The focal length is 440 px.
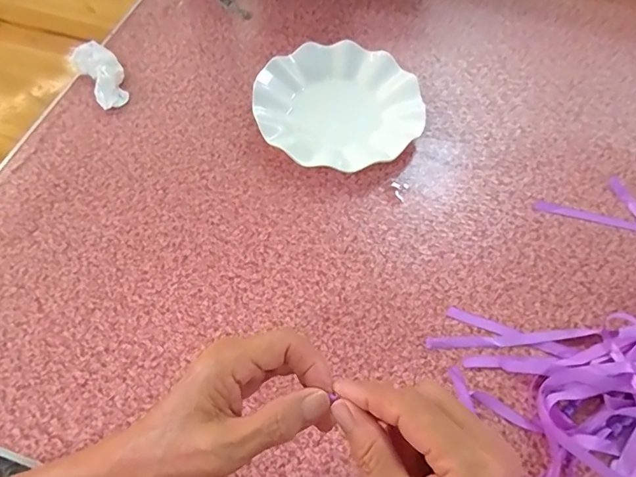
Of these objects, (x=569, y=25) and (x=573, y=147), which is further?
(x=569, y=25)

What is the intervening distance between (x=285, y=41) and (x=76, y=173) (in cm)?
29.4

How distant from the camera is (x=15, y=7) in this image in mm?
630

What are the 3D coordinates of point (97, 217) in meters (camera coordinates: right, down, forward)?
(-0.217, -0.020, 0.433)

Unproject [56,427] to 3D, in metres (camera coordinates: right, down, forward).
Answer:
(-0.204, 0.147, 0.344)

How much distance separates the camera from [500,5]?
0.602m

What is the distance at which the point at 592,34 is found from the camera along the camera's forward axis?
581 millimetres

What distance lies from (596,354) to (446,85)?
0.337m

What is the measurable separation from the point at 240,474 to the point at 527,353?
256mm

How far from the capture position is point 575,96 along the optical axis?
1.736ft

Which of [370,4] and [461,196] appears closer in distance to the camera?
[461,196]

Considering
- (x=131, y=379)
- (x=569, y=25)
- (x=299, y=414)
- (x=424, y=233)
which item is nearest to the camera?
(x=299, y=414)

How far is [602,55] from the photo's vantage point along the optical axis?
56.5cm

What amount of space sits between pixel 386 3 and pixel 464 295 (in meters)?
0.418

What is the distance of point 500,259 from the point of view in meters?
0.426

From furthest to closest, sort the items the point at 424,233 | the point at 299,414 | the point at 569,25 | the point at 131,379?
the point at 569,25
the point at 424,233
the point at 131,379
the point at 299,414

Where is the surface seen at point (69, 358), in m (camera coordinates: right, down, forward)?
(-0.207, 0.100, 0.369)

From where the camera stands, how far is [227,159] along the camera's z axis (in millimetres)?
470

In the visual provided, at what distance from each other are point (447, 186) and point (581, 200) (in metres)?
0.139

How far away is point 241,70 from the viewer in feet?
1.738

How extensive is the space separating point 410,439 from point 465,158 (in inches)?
13.53

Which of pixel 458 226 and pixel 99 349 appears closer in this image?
pixel 99 349

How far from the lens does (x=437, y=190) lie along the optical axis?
459mm
